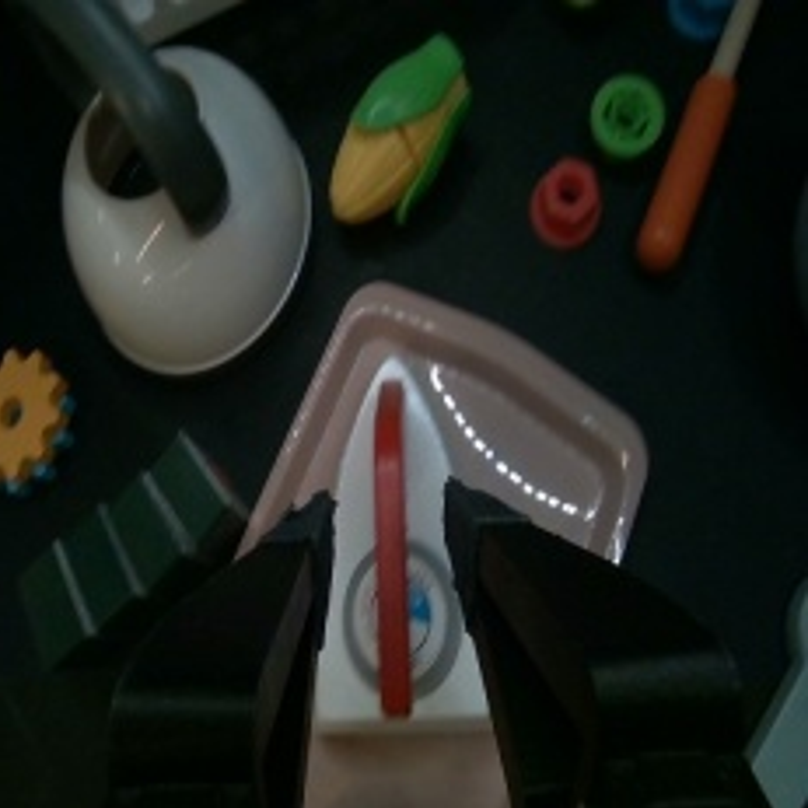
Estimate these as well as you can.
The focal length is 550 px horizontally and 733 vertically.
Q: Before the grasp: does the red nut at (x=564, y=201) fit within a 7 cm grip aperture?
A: yes
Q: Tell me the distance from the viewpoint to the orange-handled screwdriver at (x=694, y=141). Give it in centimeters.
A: 26 cm
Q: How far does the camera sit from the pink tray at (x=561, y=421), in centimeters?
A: 24 cm
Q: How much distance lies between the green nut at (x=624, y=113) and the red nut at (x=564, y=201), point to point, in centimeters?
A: 4 cm
